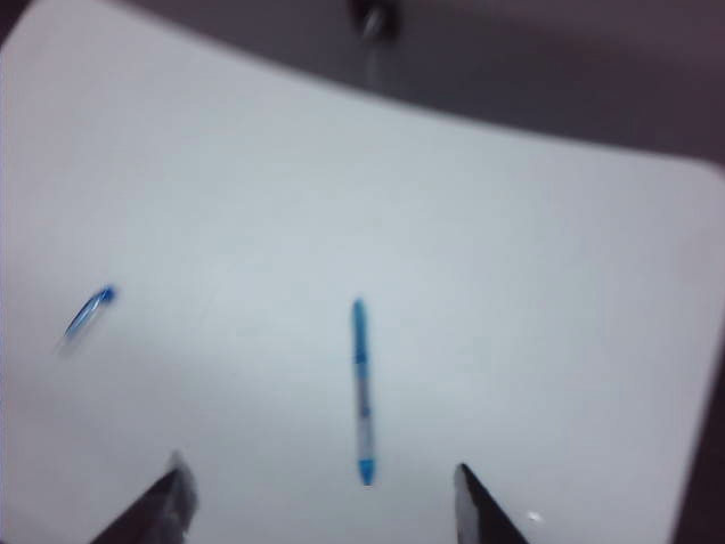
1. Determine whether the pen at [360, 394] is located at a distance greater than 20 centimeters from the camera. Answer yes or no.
yes
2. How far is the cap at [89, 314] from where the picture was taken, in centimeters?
43.9 centimeters
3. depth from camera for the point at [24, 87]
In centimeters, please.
51.6 centimeters
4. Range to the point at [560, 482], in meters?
0.351 meters
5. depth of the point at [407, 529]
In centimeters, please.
35.7 centimeters
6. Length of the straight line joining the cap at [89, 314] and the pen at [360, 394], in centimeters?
23.9 centimeters
